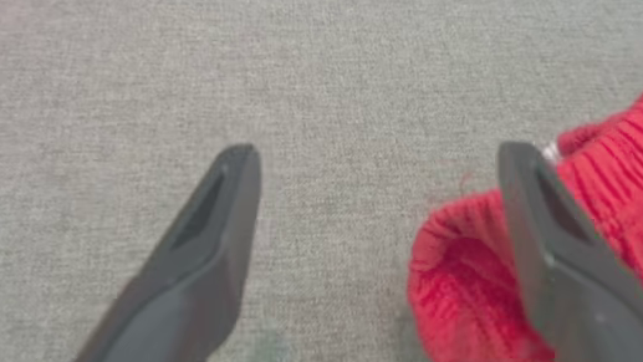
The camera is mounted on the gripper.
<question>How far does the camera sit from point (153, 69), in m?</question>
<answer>0.216m</answer>
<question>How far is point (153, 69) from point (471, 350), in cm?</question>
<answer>14.3cm</answer>
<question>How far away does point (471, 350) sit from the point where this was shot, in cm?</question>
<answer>13.5cm</answer>
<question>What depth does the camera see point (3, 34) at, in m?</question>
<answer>0.223m</answer>
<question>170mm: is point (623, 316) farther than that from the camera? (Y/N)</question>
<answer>N</answer>
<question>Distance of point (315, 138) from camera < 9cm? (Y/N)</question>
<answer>N</answer>
